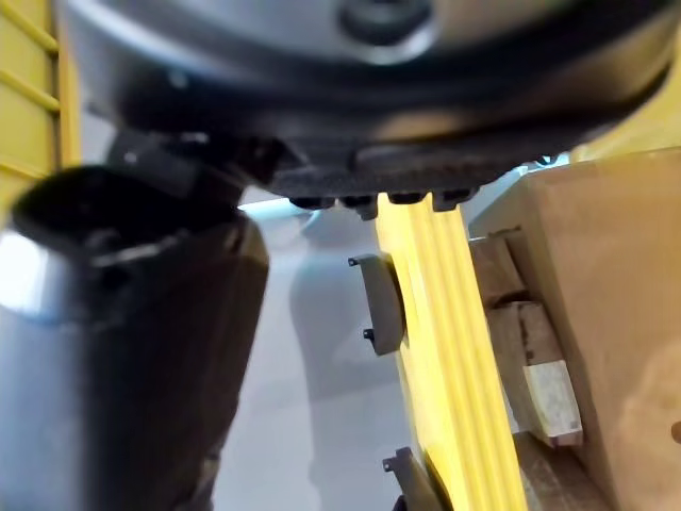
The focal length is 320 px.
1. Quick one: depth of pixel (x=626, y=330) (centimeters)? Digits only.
42.9
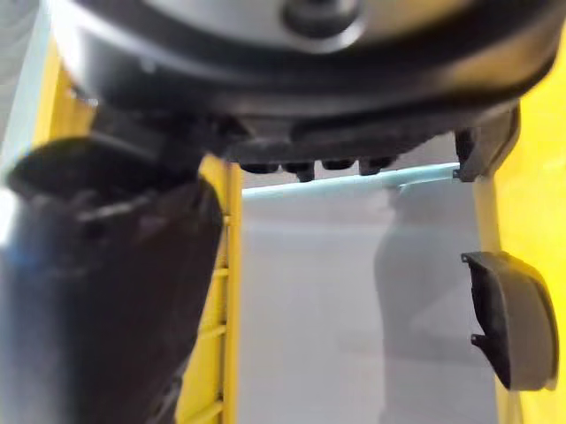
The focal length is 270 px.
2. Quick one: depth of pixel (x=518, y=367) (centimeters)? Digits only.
14.1
